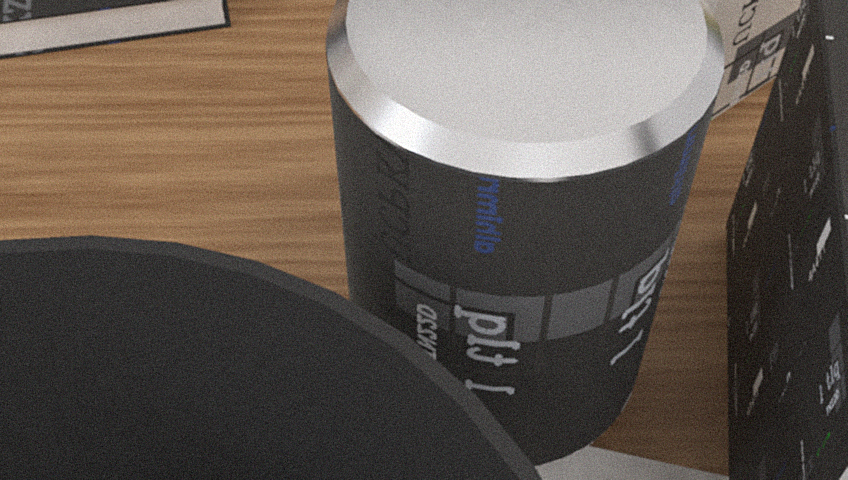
Looking at this photo, is the spot at pixel (624, 347) farther from the camera than the spot at pixel (460, 253)?
(A) Yes (B) No
-> A
Please compute the straight-line distance between the can seen at (521, 188) and the spot at pixel (460, 253).
(A) 44 millimeters (B) 22 millimeters
-> B
Depth reading at the can seen at (521, 188)?
(A) 84 millimeters (B) 173 millimeters
-> B
